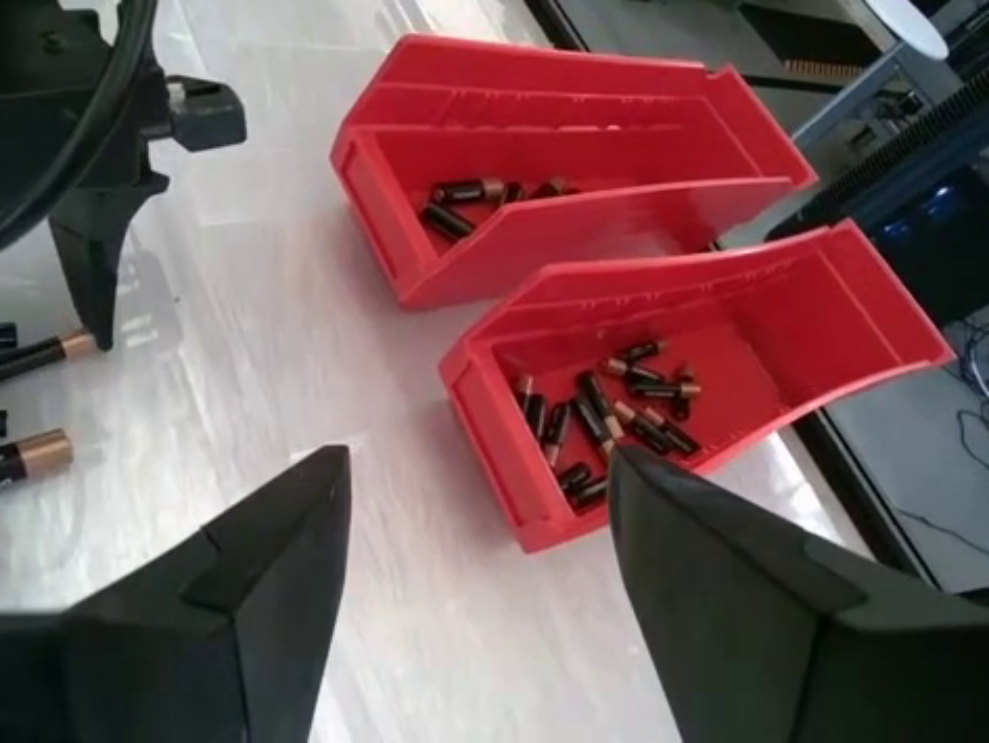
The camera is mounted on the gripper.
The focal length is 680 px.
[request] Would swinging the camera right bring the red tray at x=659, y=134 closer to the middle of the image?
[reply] yes
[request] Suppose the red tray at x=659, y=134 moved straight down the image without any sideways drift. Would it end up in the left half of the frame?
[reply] no
